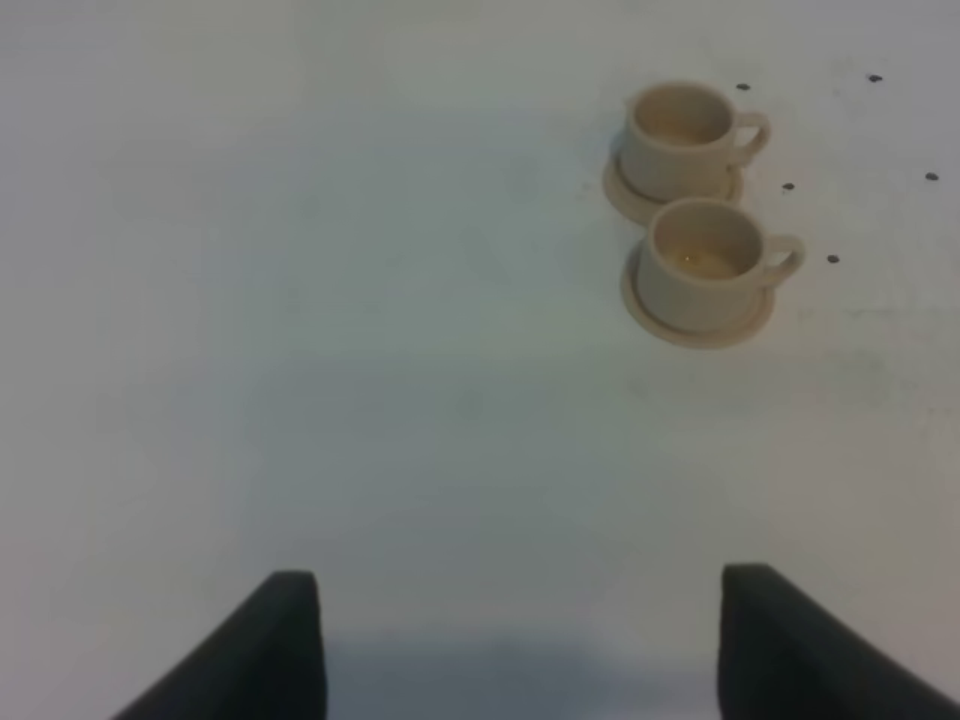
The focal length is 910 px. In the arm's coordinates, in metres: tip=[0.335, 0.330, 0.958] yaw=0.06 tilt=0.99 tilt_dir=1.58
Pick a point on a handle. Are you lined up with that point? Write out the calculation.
Handle: pixel (744, 153)
Going straight down, the gripper lands: below the image
Gap right in the image ≈ 0.140 m
Gap up in the image ≈ 0.295 m
Image right, in the arm's axes = (cos(yaw), sin(yaw)) = (cos(0.06), sin(0.06)) = (0.998, 0.060)
Image up, in the arm's axes = (-sin(yaw), cos(yaw)) = (-0.060, 0.998)
Move = gap right × image right + gap up × image up = 0.140 × (0.998, 0.060) + 0.295 × (-0.060, 0.998) = (0.122, 0.303) m
New position = tip + move = (0.335, 0.330) + (0.122, 0.303) = (0.457, 0.633) m
Distance to move = √(0.122² + 0.303²) = 0.327 m
Lined up (within 0.02 m)? 0.327 ≥ 0.02, so no
